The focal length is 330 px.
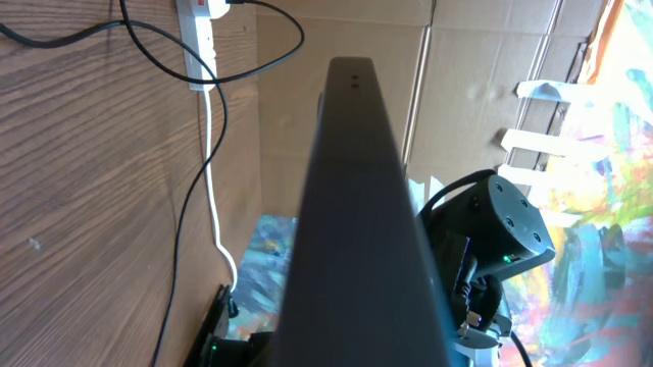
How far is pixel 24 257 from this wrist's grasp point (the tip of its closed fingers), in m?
0.265

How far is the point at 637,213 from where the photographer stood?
1046 mm

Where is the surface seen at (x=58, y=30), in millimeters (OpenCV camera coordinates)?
(-209, -120, 256)

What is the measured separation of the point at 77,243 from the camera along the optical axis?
0.947 ft

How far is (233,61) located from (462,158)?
69.2 centimetres

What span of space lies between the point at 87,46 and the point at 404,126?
0.788 metres

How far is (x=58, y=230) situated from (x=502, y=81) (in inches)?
38.43

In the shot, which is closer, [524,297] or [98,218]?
[98,218]

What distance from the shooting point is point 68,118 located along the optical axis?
0.271m

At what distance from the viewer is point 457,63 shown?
0.869m

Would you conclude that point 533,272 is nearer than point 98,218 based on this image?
No

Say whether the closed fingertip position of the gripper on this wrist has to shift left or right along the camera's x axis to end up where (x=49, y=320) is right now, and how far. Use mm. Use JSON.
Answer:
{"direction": "left", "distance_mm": 224}

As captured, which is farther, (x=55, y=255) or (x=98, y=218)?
(x=98, y=218)

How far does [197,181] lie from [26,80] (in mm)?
318

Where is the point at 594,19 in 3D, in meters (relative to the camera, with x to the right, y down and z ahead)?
(0.658, -0.405, 0.810)

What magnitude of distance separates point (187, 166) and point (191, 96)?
0.347 feet

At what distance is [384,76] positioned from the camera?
2.926ft

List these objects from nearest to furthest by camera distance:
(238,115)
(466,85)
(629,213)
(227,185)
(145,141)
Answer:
(145,141) → (227,185) → (238,115) → (466,85) → (629,213)

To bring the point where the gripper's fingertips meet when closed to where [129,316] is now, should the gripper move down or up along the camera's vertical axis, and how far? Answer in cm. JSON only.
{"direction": "down", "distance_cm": 11.7}

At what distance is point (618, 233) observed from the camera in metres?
1.083

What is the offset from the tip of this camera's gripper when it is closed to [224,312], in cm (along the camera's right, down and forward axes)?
(-20.0, 21.8, 55.3)

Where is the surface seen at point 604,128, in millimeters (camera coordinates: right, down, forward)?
(784, -156, 929)

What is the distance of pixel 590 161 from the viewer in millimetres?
975

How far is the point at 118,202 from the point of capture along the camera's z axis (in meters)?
0.342

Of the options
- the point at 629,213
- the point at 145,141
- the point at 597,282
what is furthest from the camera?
the point at 597,282

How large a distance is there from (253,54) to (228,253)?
0.495 meters

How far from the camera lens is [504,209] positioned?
8.17 inches
